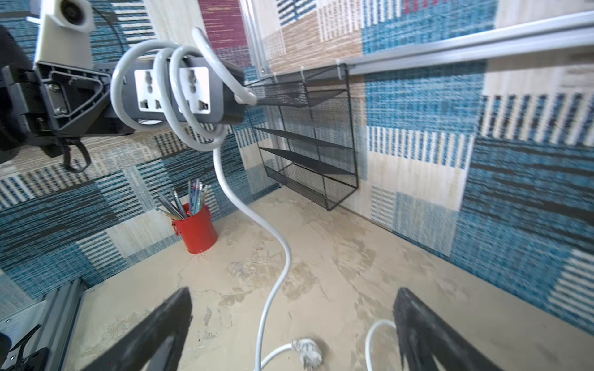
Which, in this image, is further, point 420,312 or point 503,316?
point 503,316

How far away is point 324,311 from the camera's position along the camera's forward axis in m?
0.404

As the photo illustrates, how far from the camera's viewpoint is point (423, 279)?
0.421 m

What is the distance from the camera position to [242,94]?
16.8cm

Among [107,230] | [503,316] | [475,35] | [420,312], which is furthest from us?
[107,230]

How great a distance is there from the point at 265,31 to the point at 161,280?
0.755 metres

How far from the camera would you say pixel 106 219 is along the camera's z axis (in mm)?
629

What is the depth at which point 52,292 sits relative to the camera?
589mm

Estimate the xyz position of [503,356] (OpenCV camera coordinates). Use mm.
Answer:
(303, 233, 302)

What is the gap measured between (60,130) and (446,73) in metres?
0.531

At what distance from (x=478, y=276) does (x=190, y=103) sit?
57.5 centimetres

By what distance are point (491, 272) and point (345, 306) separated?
0.943 ft

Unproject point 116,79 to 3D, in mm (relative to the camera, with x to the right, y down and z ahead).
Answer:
(-169, -92, 199)

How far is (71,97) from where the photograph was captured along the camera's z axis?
0.219 meters

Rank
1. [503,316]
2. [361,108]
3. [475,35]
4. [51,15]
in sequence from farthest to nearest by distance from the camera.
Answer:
1. [361,108]
2. [503,316]
3. [475,35]
4. [51,15]

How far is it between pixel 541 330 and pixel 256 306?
47.2cm

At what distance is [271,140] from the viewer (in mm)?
875

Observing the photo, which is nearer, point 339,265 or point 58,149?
point 58,149

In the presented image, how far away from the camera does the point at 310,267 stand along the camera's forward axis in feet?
1.631

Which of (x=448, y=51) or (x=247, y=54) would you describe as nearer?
(x=448, y=51)

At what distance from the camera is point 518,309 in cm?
34.4

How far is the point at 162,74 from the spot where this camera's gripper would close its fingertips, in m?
0.191

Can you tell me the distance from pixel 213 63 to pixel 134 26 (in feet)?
2.013

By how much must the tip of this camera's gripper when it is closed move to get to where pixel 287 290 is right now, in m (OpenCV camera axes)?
(-0.013, 0.168, 0.362)

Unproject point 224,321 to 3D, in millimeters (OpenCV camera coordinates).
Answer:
(-142, 263, 426)

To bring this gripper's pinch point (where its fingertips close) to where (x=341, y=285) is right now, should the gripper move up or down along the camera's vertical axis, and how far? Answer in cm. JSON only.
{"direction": "down", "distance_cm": 15.1}

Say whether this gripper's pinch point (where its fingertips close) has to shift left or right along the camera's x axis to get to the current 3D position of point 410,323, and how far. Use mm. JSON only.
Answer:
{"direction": "right", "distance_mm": 47}
